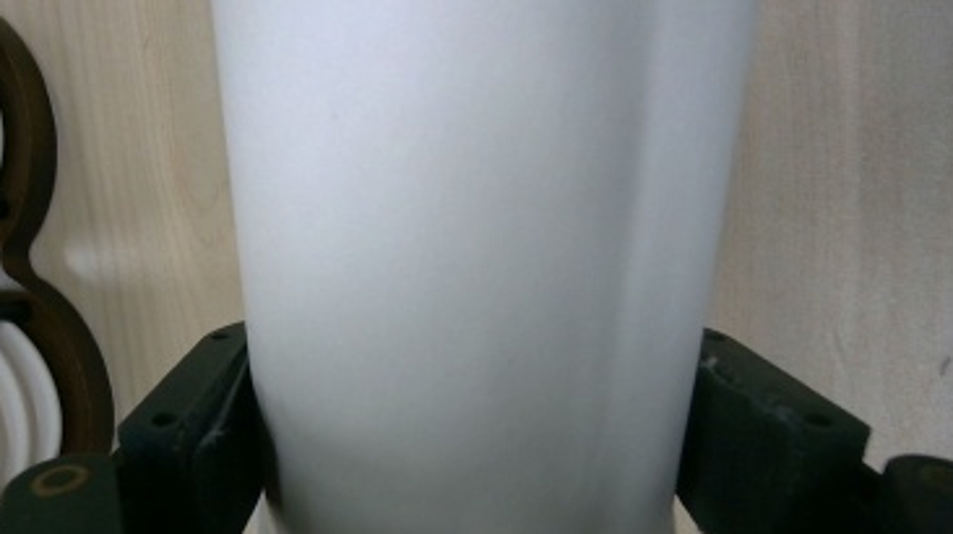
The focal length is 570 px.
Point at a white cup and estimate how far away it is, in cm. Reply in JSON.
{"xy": [480, 141], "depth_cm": 4.3}
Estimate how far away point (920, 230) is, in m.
0.131
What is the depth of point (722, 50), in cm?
4.5
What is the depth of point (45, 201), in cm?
20.3
